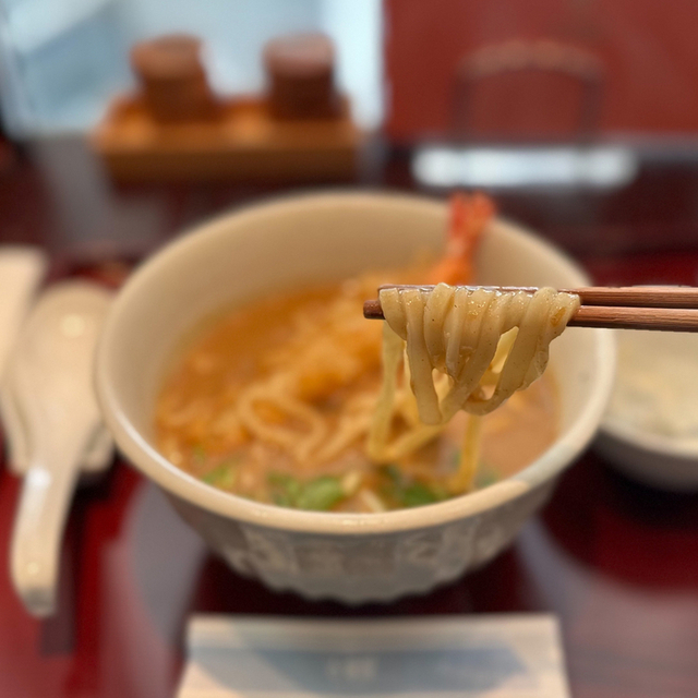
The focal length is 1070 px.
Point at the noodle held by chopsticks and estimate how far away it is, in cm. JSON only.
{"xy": [462, 351], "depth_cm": 32.1}
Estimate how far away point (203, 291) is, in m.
0.447
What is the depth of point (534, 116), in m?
0.588
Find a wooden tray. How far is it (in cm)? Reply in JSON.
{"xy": [226, 144], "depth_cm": 59.2}
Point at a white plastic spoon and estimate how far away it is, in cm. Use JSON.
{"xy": [52, 429], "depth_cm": 42.1}
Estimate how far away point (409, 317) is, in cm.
31.8
